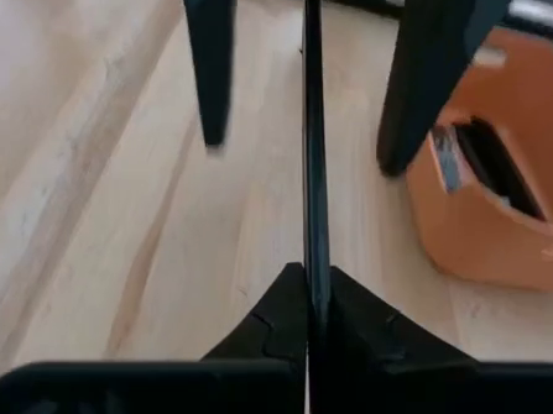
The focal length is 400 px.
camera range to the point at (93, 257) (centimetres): 21.4
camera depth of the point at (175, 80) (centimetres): 31.4
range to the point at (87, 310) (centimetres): 19.7
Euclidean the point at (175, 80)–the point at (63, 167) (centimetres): 11.5
